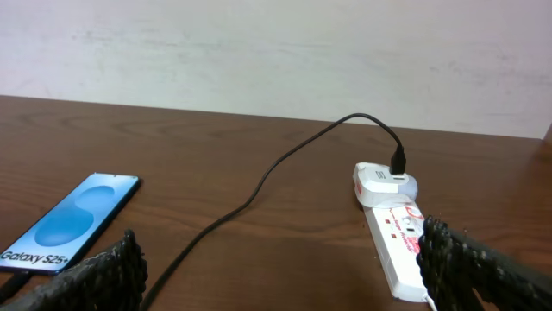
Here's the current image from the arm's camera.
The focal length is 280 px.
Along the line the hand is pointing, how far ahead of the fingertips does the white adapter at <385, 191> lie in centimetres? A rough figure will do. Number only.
21
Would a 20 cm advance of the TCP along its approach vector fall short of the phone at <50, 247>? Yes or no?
no
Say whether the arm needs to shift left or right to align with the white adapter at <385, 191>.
right
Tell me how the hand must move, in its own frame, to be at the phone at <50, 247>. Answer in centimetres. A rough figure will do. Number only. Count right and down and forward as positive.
(-23, 13, 15)
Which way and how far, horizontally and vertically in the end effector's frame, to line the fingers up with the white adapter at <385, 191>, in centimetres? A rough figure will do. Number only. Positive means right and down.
(13, 10)
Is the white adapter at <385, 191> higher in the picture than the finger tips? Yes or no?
yes
